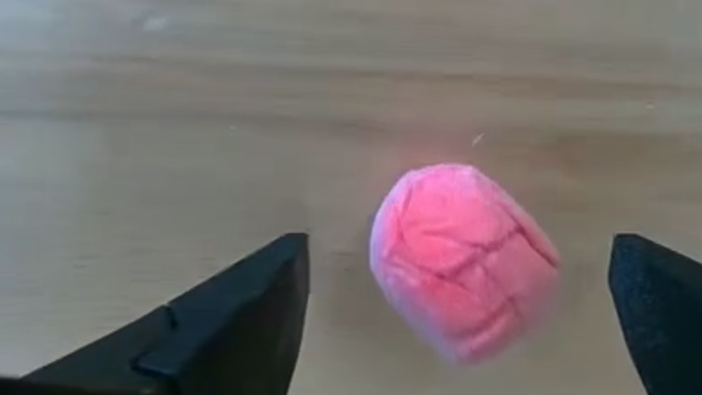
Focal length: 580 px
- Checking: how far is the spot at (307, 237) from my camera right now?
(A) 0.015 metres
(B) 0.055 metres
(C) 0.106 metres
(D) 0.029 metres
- C
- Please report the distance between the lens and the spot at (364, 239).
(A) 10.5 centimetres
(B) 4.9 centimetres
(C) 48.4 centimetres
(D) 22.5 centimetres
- A
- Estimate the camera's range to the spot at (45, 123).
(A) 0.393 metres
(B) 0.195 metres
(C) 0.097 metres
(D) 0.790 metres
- C
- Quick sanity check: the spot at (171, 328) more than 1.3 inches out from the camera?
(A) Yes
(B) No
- A
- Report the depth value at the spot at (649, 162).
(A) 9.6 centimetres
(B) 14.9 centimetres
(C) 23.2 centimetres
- A
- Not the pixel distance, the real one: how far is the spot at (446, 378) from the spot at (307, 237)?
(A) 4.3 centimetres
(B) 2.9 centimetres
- A
